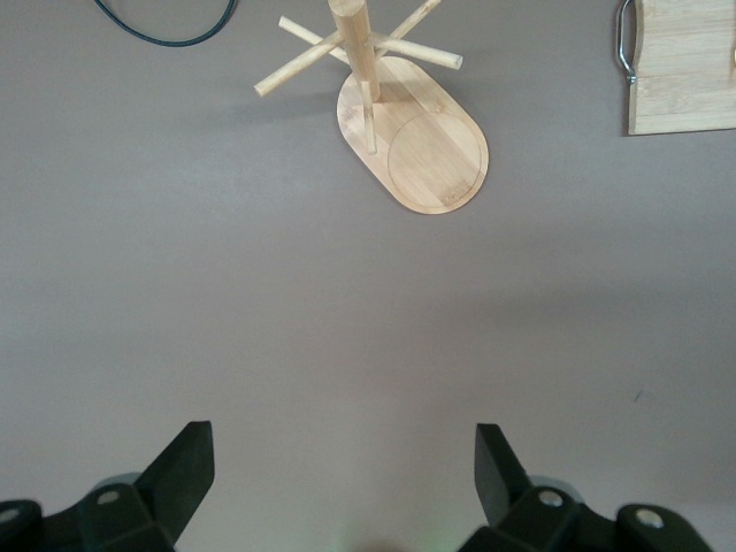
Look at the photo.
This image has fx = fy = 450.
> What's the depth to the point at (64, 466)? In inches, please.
27.1 in
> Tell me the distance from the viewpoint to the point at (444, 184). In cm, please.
57.7 cm
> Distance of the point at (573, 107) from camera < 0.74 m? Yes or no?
yes
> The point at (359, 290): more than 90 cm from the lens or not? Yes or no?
no
